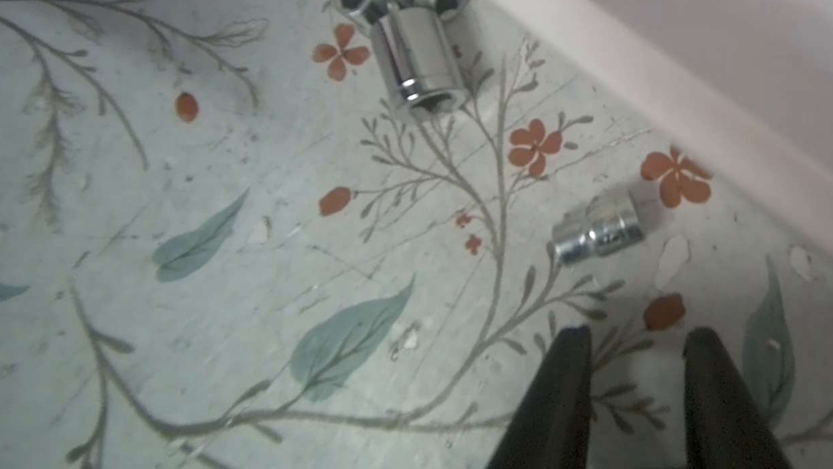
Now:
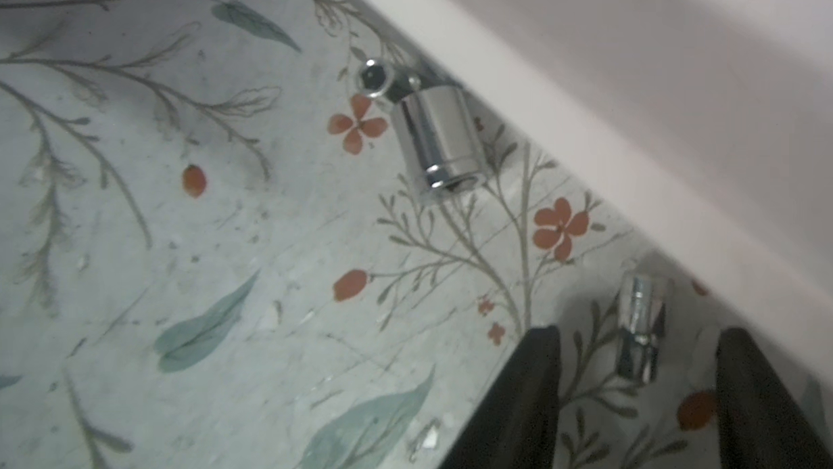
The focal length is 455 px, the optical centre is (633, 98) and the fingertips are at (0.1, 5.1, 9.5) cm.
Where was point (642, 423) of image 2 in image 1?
[611, 324]
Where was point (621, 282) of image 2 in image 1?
[592, 197]
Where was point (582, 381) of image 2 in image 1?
[554, 287]
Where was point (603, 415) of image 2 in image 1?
[573, 317]
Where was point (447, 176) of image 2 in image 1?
[422, 89]
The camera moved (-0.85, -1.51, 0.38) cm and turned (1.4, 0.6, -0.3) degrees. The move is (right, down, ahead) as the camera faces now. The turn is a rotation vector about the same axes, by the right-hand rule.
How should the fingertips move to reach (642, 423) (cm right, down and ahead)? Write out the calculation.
Match in image 1: (611, 324)
Lens distortion: small
With the camera's turn undone = (611, 324) rotated by (-1.4, -0.6, 0.3) degrees = (605, 338)
Parallax in y = 338 - 423 = -85 px
Pixels from centre = 338 - 98 = 240 px
Depth = (focal length × move down - pixels from centre × move ahead) / parallax = (455 × (-1.51) - 240 × 0.38) / (-85) = (-687.05 - 91.2) / (-85) = -778.25 / (-85) = 9.2 cm
Right of the camera ≈ 0.2 cm
Down from the camera ≈ 6.1 cm
Offset = (right, down, depth) - fingertips = (0.2, 6.1, 9.2) - (0.1, 5.1, 9.5) = (0.1, 1.0, -0.3) cm
Between the fingers? yes
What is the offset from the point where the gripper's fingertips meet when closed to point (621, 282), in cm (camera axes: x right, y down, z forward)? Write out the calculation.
Match in image 1: (592, 197)
Lens distortion: small
With the camera's turn undone = (592, 197) rotated by (-1.4, -0.6, 0.3) degrees = (586, 209)
Parallax in y = 209 - 282 = -73 px
Pixels from centre = 209 - 98 = 111 px
Depth = (focal length × move down - pixels from centre × move ahead) / parallax = (455 × (-1.51) - 111 × 0.38) / (-73) = (-687.05 - 42.18) / (-73) = -729.23 / (-73) = 10.0 cm
Right of the camera ≈ -0.3 cm
Down from the camera ≈ 3.8 cm
Offset = (right, down, depth) - fingertips = (-0.3, 3.8, 10.0) - (0.1, 5.1, 9.5) = (-0.4, -1.3, 0.5) cm
Between the fingers? maybe
